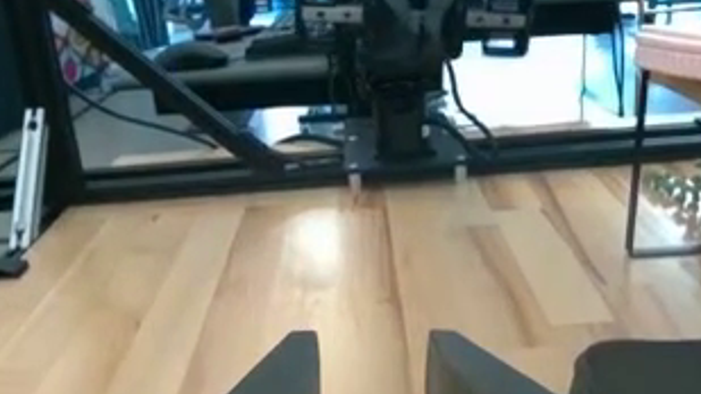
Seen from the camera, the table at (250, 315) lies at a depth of 51.2 cm.
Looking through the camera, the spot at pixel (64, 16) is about 71.3 cm away.
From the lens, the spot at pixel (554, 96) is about 95.2 cm away.
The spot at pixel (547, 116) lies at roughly 86.8 cm from the camera.
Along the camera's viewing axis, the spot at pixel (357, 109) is 93.3 cm out.
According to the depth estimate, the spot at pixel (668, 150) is 76.8 cm from the camera.
